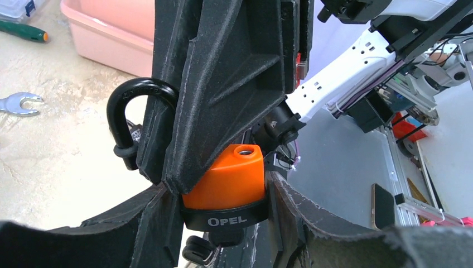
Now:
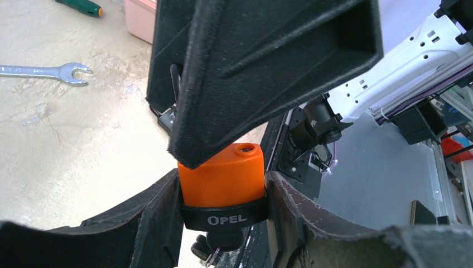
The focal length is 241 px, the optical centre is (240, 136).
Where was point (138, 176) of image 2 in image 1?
[104, 200]
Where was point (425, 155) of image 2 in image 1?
[379, 141]
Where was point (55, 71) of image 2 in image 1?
[1, 103]
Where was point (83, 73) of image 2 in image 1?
[33, 102]
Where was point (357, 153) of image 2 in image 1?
[318, 147]
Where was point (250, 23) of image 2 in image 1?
moved
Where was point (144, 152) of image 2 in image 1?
[108, 175]
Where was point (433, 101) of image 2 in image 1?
[380, 91]
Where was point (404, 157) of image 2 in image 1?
[361, 145]
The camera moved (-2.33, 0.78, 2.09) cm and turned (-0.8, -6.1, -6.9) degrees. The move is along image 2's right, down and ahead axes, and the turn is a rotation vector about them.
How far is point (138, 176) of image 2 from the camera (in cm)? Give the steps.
In image 1: (104, 200)
Lens distortion: small
With the camera's turn undone = (104, 200) rotated by (0.8, 6.1, 6.9) degrees = (130, 179)
Disparity in x = 130 - 138 = -8 px, too small to triangulate
Depth by eye ≈ 39.2 cm
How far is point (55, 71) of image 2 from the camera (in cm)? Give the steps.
In image 1: (1, 103)
Lens distortion: small
With the camera's turn undone = (1, 103) rotated by (0.8, 6.1, 6.9) degrees = (52, 78)
Disparity in y = 78 - 71 = 7 px, too small to triangulate
Depth by eye ≈ 40.9 cm
